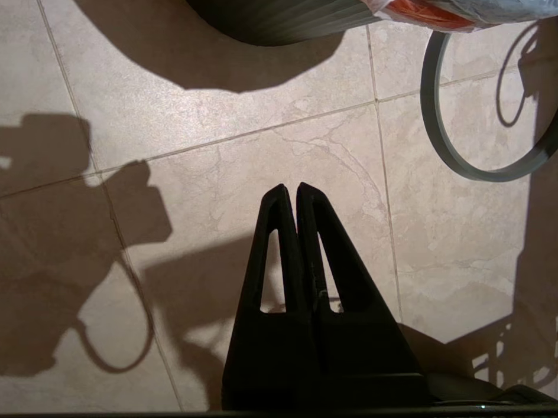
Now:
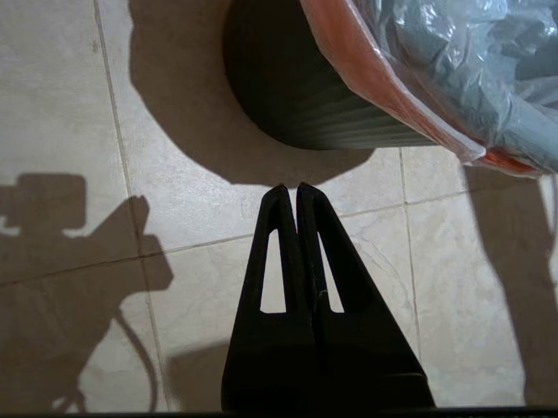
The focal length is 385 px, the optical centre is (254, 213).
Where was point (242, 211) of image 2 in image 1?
[199, 118]
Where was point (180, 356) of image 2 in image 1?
[153, 268]
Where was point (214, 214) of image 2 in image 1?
[170, 123]
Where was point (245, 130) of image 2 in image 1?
[193, 27]
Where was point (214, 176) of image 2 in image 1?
[165, 82]
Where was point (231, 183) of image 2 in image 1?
[184, 88]
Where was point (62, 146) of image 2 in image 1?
out of view
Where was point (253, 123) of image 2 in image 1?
[201, 19]
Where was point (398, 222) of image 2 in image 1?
[369, 121]
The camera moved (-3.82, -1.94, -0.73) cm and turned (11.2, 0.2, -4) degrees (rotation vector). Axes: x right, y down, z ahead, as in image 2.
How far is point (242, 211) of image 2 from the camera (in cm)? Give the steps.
Same point in image 1: (199, 118)
Lens distortion: small
Corrected for the turn = (199, 118) rotated by (-11.2, -0.2, 4) degrees = (203, 192)
Disparity in x = 203 - 242 = -39 px
Pixels from centre = 203 - 254 = -51 px
Depth = (focal length * move right - pixels from centre * move ahead) / disparity = (385 * (-3.82) - (-51) * (-0.73)) / (-39) = (-1470.7 - 37.23) / (-39) = -1507.93 / (-39) = 38.7 cm
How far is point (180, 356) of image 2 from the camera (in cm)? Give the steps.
Same point in image 1: (153, 268)
Lens distortion: small
Corrected for the turn = (153, 268) rotated by (-11.2, -0.2, 4) degrees = (140, 340)
Disparity in x = 140 - 180 = -40 px
Pixels from centre = 140 - 254 = -114 px
Depth = (focal length * move right - pixels from centre * move ahead) / disparity = (385 * (-3.82) - (-114) * (-0.73)) / (-40) = (-1470.7 - 83.22) / (-40) = -1553.92 / (-40) = 38.8 cm
